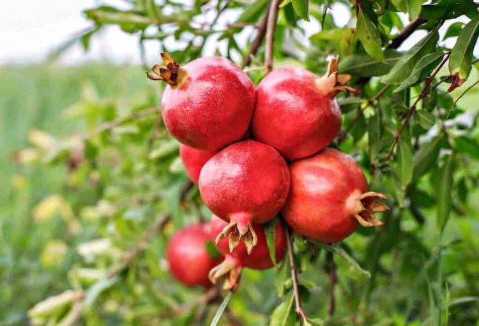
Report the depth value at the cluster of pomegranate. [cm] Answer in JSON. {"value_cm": 70.7}
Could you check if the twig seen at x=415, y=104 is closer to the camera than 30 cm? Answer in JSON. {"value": false}
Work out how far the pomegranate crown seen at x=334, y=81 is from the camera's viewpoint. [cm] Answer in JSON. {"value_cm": 72.3}
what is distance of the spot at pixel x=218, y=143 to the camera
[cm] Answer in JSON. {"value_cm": 73.2}
